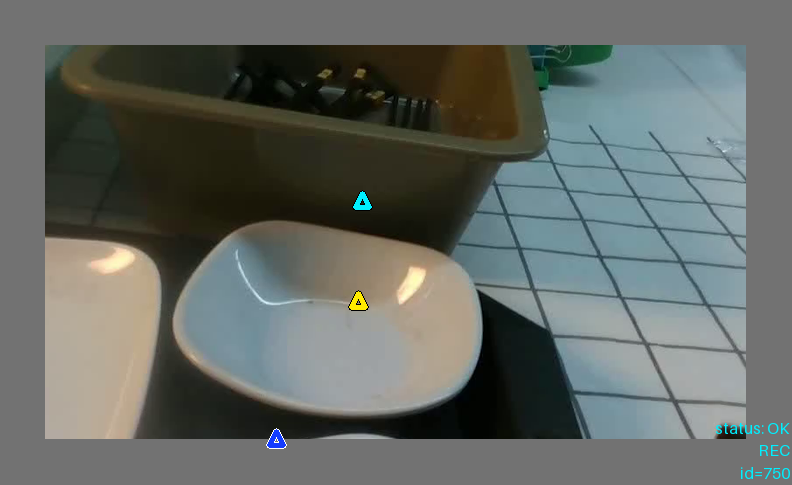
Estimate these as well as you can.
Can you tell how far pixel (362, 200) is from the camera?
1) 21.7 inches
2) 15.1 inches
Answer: 2
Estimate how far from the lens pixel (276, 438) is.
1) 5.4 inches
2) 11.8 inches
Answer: 2
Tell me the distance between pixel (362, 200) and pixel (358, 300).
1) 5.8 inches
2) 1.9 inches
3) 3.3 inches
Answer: 2
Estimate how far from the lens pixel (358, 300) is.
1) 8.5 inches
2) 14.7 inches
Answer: 2
